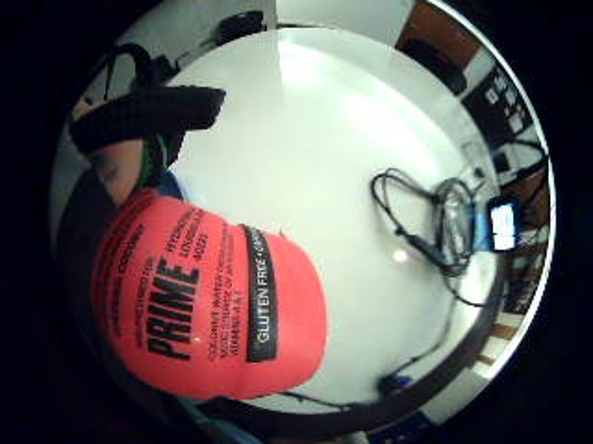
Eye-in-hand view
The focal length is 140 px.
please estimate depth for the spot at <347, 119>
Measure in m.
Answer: It's roughly 0.171 meters from the lens.
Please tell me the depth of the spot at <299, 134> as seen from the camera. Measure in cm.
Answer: Roughly 16.4 centimeters.
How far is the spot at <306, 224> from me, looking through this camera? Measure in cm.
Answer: That's 14.9 centimeters.
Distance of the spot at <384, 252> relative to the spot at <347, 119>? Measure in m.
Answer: The distance is about 0.188 meters.
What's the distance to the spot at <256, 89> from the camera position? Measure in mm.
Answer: Around 175 millimeters.
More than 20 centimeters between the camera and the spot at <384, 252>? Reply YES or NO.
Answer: NO
